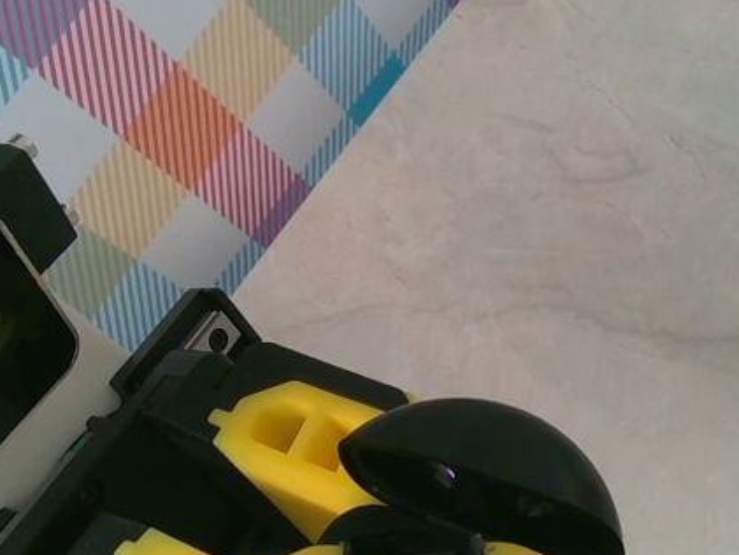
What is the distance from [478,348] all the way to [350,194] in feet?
0.816

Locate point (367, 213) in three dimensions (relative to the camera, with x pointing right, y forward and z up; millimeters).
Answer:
(-1, 644, 58)

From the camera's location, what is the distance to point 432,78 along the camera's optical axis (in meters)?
0.694

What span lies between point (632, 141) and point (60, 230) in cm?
45.5

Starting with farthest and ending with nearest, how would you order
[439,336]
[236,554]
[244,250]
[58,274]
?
[244,250], [58,274], [439,336], [236,554]

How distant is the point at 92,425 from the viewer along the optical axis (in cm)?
14.9

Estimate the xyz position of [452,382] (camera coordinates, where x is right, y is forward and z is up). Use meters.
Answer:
(0.059, 0.489, -0.075)

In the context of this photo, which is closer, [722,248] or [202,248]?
[722,248]

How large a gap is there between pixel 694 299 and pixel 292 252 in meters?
0.389

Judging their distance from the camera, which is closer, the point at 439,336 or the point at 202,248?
the point at 439,336

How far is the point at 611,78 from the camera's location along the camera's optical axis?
1.800 ft

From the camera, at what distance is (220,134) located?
710mm

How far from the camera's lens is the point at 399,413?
4.40 inches

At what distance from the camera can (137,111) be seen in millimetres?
659

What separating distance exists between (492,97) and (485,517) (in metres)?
0.561

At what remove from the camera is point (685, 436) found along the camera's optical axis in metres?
0.372

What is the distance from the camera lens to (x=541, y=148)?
55.5 centimetres

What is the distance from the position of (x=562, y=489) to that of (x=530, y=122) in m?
0.521

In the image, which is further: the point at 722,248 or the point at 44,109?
the point at 44,109

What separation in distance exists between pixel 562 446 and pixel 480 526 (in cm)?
2.2

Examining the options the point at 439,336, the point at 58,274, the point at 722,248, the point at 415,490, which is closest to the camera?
the point at 415,490

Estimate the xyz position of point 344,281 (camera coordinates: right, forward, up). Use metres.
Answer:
(-0.021, 0.616, -0.005)

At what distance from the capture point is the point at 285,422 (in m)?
0.138
